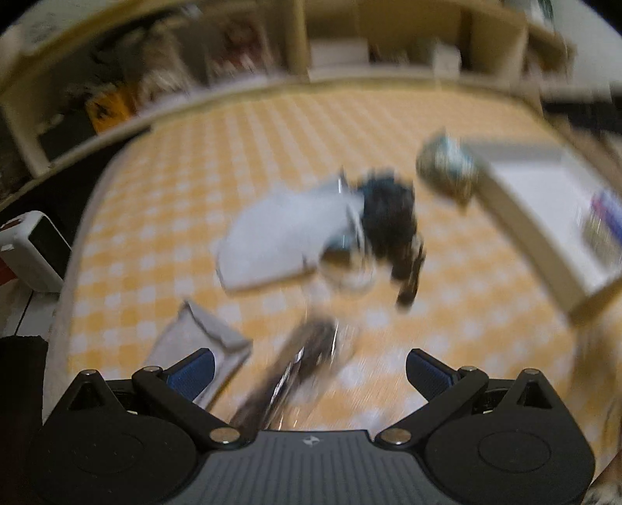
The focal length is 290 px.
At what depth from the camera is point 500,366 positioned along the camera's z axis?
0.21 m

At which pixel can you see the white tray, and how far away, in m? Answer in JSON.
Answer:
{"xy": [517, 210], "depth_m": 0.269}

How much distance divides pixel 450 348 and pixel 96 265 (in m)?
0.38

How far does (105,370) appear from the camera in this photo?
8.08 inches

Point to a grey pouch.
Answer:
[198,346]

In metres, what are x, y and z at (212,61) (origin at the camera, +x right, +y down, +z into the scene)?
(-0.230, -0.524, 0.508)

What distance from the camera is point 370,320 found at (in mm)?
252

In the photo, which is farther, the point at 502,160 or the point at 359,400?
the point at 502,160

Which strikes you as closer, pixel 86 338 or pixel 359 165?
pixel 86 338

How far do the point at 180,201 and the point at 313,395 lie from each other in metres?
0.29

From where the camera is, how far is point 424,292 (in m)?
0.26

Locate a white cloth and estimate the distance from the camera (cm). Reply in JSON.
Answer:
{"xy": [280, 241], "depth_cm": 28.9}

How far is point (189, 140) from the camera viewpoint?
0.46 m

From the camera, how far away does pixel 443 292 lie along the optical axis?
263 millimetres

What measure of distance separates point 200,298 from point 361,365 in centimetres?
15.9

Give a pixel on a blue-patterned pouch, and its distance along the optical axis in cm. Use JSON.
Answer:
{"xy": [447, 167], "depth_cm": 32.2}

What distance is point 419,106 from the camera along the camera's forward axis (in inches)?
22.82

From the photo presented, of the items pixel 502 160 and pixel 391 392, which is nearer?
pixel 391 392

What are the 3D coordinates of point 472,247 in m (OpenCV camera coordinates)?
(0.187, -0.041, 0.296)

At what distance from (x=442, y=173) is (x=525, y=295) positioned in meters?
0.18

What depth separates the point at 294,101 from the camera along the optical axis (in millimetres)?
564
